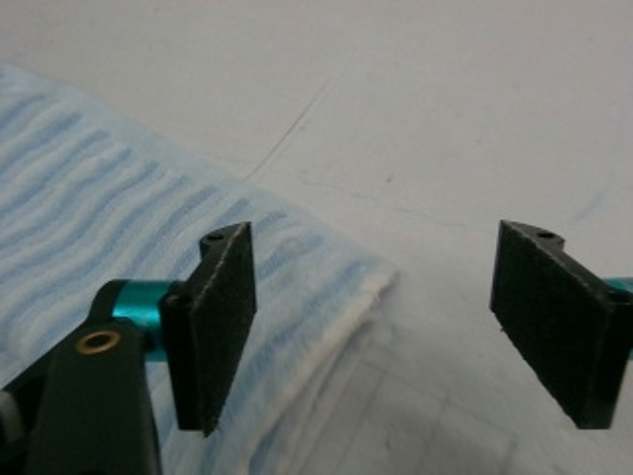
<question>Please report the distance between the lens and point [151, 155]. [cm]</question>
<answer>22</answer>
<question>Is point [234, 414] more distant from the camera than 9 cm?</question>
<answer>Yep</answer>
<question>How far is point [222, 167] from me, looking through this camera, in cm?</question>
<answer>21</answer>
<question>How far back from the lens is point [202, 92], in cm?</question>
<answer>25</answer>
